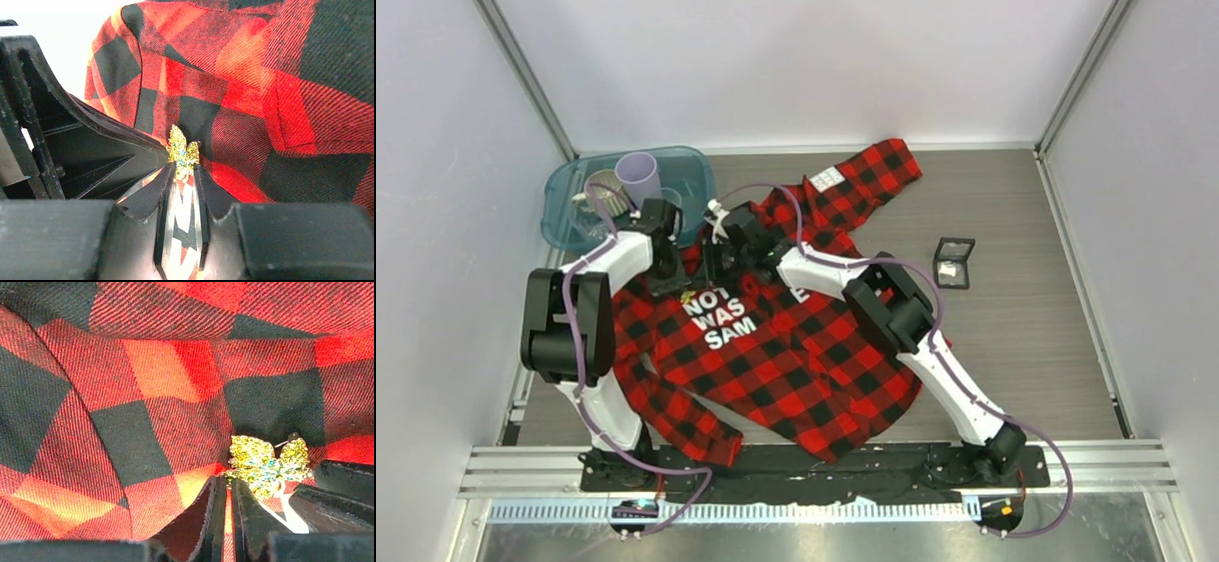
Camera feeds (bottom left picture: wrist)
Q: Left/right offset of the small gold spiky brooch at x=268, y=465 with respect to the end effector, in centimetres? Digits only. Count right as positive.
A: 1.8
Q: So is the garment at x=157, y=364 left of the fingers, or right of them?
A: left
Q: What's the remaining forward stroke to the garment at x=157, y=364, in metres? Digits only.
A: 0.018
